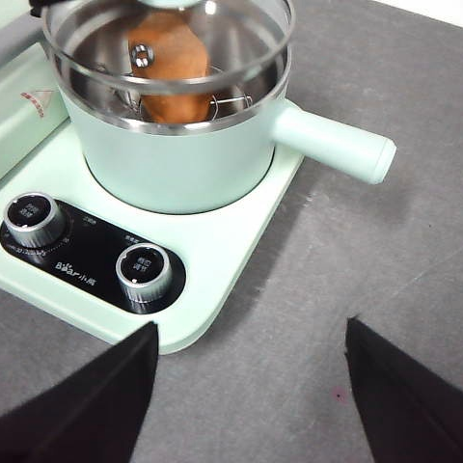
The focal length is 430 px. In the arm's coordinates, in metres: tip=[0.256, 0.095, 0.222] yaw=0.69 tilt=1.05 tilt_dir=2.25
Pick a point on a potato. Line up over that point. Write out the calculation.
Potato: pixel (172, 68)
Where the gripper would land: below the image
Gap right in the image ≈ -0.051 m
Gap up in the image ≈ 0.196 m
Image right, in the arm's axes = (cos(yaw), sin(yaw)) = (cos(0.69), sin(0.69)) = (0.771, 0.637)
Image up, in the arm's axes = (-sin(yaw), cos(yaw)) = (-0.637, 0.771)
Move = gap right * image right + gap up * image up = -0.051 * (0.771, 0.637) + 0.196 * (-0.637, 0.771) = (-0.164, 0.119) m
Target = tip + move = (0.256, 0.095) + (-0.164, 0.119) = (0.092, 0.214) m
Length of the move = sqrt((-0.164)^2 + 0.119^2) = 0.203 m
Lined up before the move (within 0.02 m)? 0.203 >= 0.02, so no
